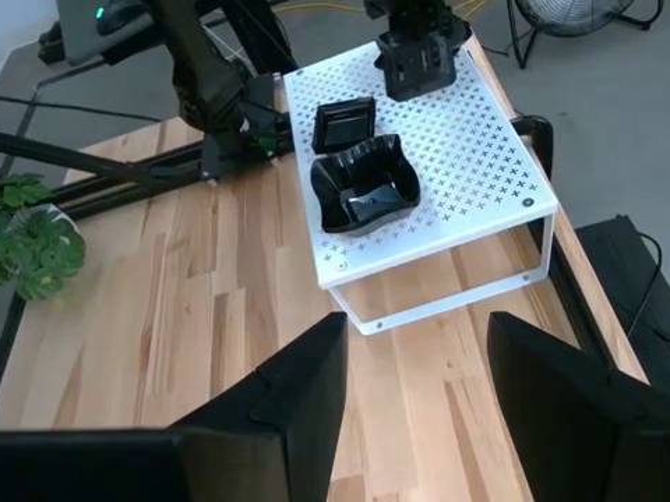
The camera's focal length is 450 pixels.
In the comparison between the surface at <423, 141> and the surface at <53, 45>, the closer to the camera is the surface at <423, 141>.
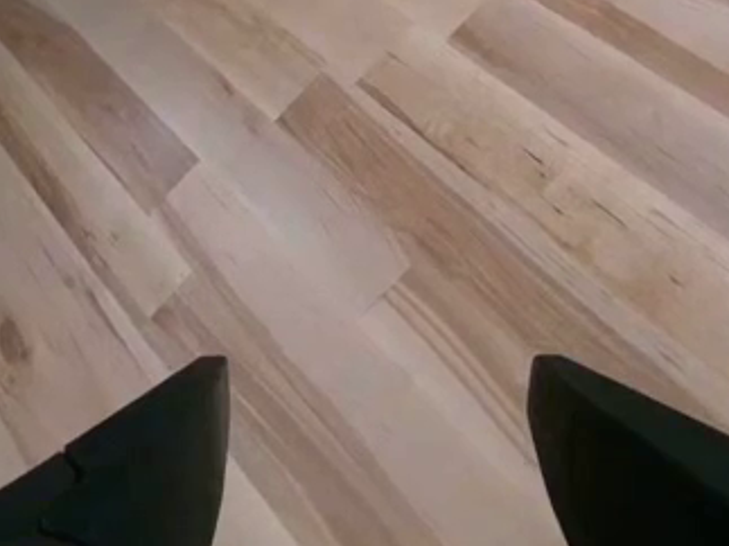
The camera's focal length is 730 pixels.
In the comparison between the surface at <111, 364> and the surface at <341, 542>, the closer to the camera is the surface at <341, 542>.
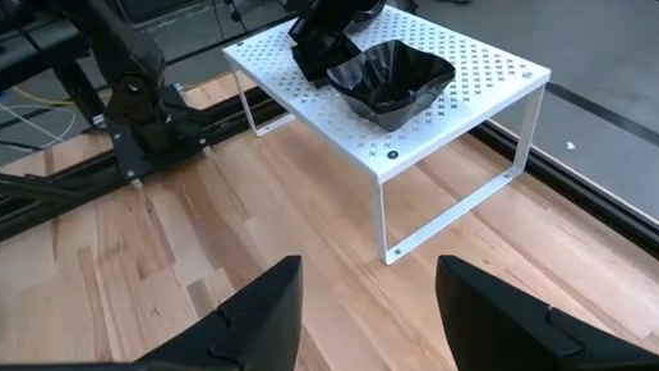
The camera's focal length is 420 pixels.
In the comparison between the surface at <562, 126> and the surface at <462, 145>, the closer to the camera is the surface at <462, 145>.
